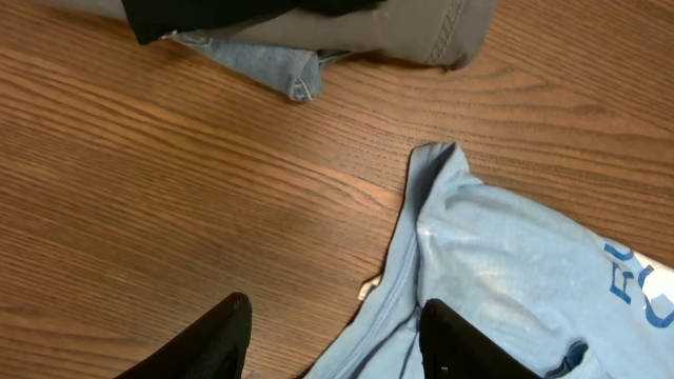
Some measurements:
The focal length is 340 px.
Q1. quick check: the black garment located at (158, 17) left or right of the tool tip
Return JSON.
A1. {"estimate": "left"}

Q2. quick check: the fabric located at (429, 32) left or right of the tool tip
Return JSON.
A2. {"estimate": "right"}

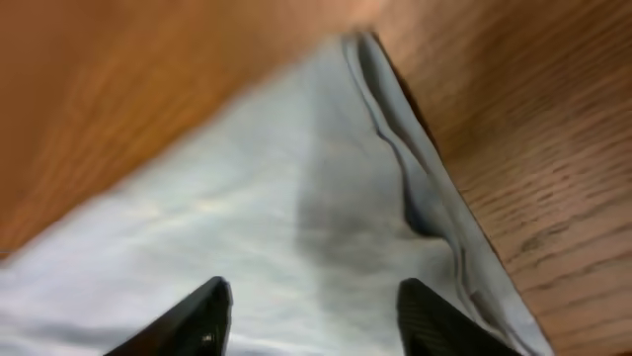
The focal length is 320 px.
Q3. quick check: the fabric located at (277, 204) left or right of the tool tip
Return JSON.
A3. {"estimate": "left"}

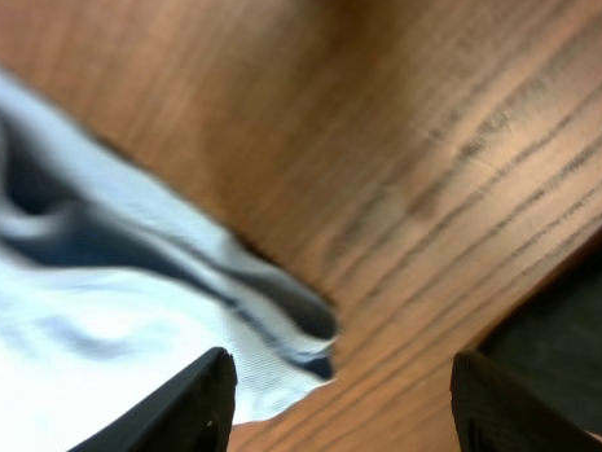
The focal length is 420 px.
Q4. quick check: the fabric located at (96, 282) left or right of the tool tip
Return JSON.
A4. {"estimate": "left"}

